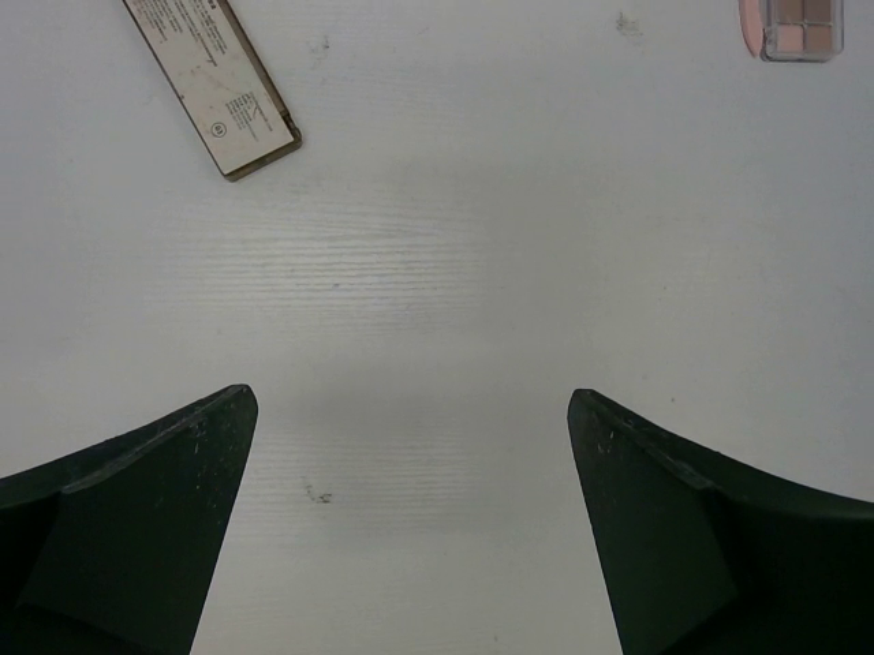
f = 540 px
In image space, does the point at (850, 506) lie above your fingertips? No
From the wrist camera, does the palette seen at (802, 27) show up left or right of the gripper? Right
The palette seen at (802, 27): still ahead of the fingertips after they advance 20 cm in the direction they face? Yes
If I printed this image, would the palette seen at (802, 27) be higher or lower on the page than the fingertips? Higher
